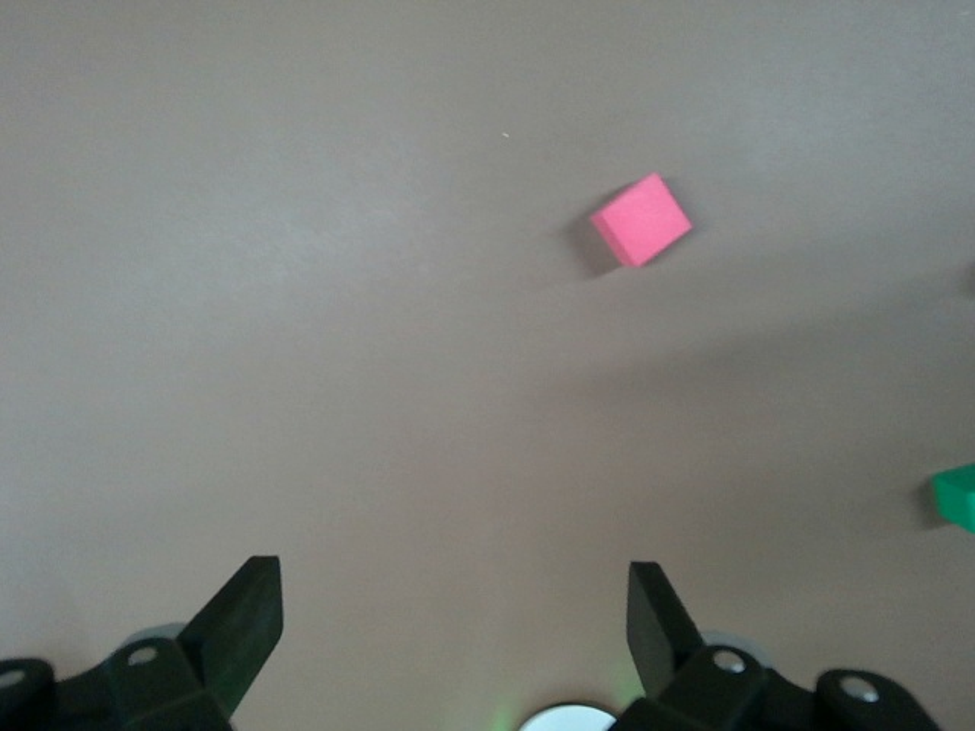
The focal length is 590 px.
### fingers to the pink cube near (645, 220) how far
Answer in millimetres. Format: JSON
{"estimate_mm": 433}

